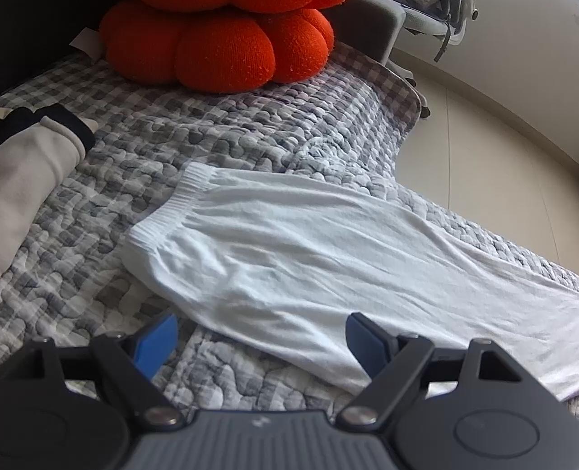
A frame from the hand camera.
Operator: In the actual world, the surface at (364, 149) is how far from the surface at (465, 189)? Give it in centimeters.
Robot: About 87.8 centimeters apart.
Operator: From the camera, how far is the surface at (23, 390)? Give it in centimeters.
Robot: 5.5 centimeters, roughly.
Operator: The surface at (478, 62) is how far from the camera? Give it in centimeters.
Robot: 161.9 centimeters from the camera.
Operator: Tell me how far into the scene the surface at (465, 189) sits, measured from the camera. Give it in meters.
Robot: The surface at (465, 189) sits about 1.142 meters away.
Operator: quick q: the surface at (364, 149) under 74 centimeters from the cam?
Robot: Yes
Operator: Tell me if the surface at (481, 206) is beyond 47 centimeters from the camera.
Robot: Yes
